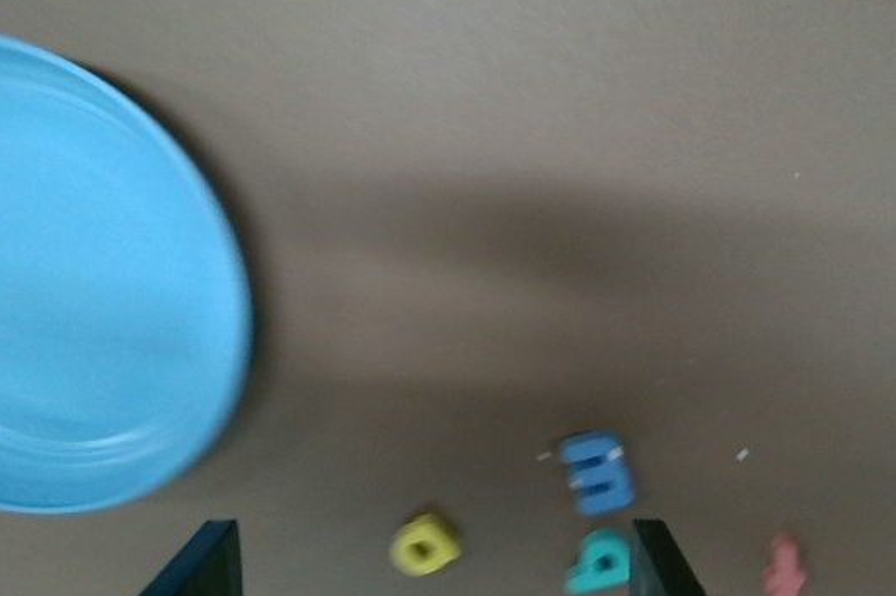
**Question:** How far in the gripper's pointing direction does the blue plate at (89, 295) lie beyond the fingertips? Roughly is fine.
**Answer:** 12 cm

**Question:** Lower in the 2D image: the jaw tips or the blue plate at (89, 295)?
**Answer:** The jaw tips

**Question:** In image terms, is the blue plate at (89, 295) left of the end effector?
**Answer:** Yes

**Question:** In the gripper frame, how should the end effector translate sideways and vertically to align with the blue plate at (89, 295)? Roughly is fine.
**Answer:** 15 cm left, then 5 cm up

